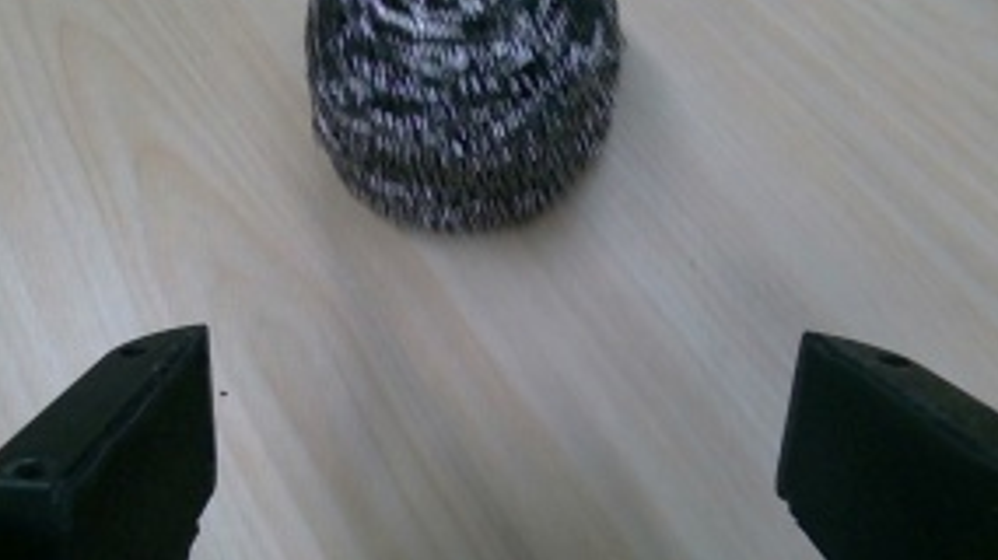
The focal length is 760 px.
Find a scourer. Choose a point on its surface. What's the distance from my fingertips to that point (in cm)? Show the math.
Where the fingertips would meet: pixel (482, 355), depth ≈ 11.2 cm
Scourer: pixel (463, 54), depth ≈ 12.3 cm
Forward = object depth − fingertip depth = 12.3 − 11.2 = 1.1 cm
Right of the fingertips ≈ -0.2 cm
Down from the fingertips ≈ -4.8 cm
Total distance = √(forward² + right² + down²) = √(1.1² + (-0.2)² + (-4.8)²) = 4.9 cm
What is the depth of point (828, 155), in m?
0.15
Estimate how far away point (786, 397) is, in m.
0.14
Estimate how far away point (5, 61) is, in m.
0.18
